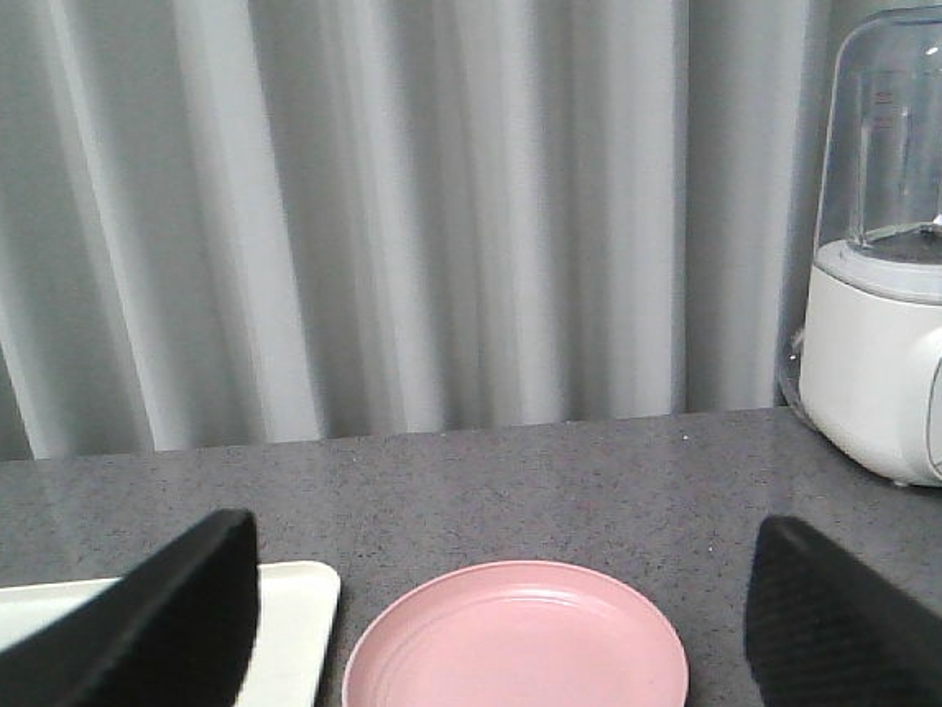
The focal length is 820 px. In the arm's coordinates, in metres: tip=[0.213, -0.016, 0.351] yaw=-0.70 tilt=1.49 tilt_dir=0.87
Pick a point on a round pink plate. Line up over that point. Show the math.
Round pink plate: pixel (513, 674)
Spot straight below the gripper: below the image
Gap right in the image ~ -0.013 m
Gap up in the image ~ 0.270 m
Image right, in the arm's axes = (cos(yaw), sin(yaw)) = (cos(-0.70), sin(-0.70)) = (0.765, -0.644)
Image up, in the arm's axes = (-sin(yaw), cos(yaw)) = (0.644, 0.765)
Move = gap right * image right + gap up * image up = -0.013 * (0.765, -0.644) + 0.270 * (0.644, 0.765) = (0.164, 0.215) m
Goal = tip + move = (0.213, -0.016) + (0.164, 0.215) = (0.377, 0.199) m
Length of the move = sqrt(0.164**2 + 0.215**2) = 0.270 m
Lined up before the move (within 0.02 m)? 0.270 >= 0.02, so no
